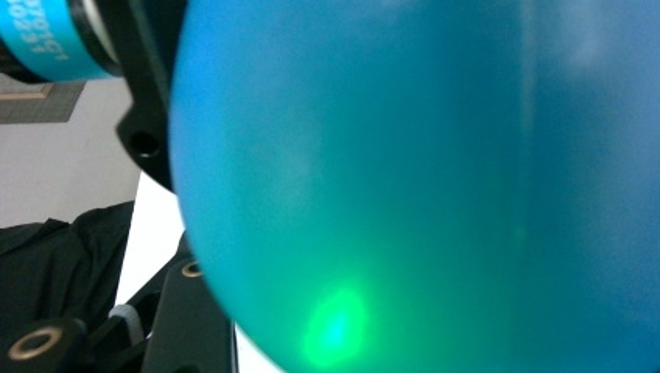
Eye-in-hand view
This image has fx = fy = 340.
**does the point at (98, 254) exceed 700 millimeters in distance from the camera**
no

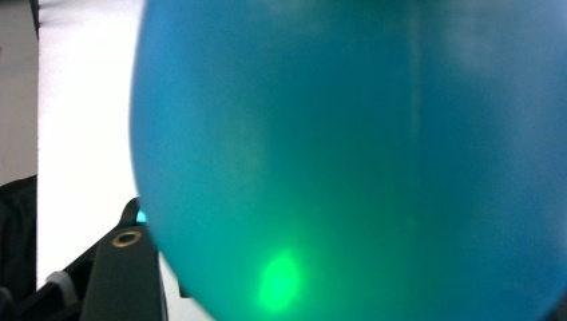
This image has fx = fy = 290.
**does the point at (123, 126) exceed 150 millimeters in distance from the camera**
yes

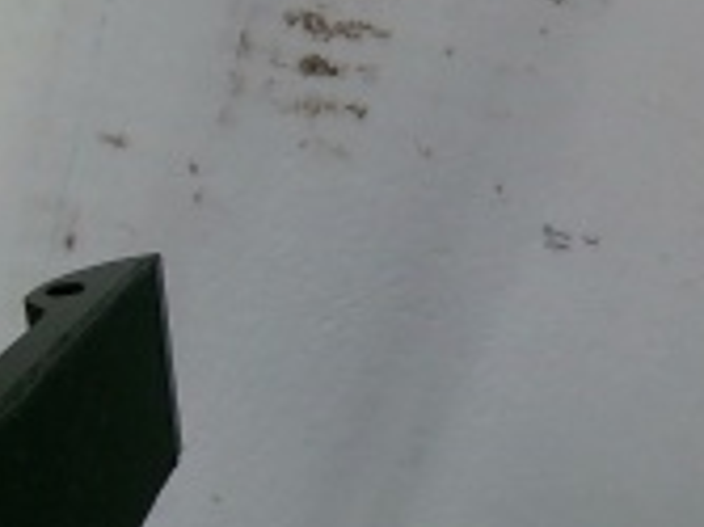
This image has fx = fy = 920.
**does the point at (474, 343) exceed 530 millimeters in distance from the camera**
no

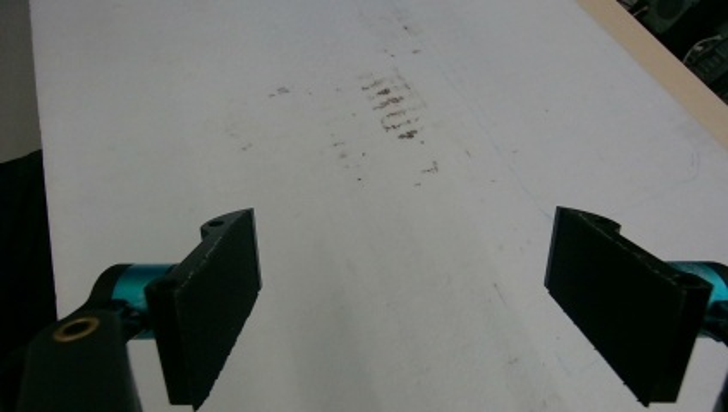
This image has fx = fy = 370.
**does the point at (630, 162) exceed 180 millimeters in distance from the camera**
yes

